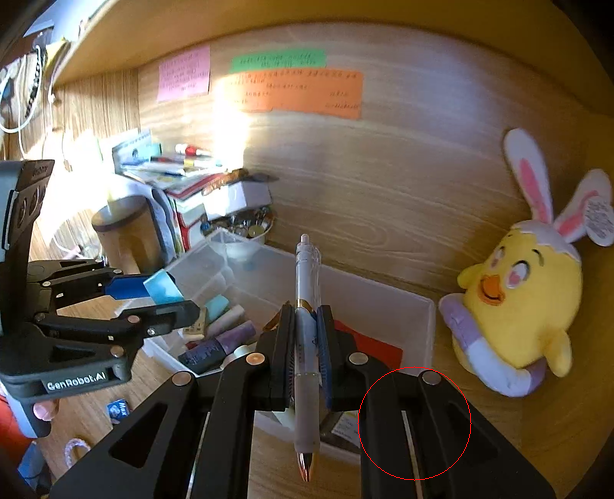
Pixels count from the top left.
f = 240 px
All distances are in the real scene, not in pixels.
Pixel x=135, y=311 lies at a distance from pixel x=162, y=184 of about 20.7 cm.
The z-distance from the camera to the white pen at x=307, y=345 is 10.2 cm.
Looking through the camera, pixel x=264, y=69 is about 24.5 cm away.
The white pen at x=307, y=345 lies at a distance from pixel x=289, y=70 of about 30.8 cm.
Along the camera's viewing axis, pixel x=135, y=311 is 10.9 cm out.
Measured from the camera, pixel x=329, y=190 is 31.3 cm away.
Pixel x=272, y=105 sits 27.4 cm from the camera.
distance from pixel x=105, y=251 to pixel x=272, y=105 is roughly 30.0 cm
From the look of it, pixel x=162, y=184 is 25.5 cm from the camera.
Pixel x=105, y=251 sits 23.8 cm from the camera.
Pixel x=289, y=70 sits 23.6 cm from the camera.
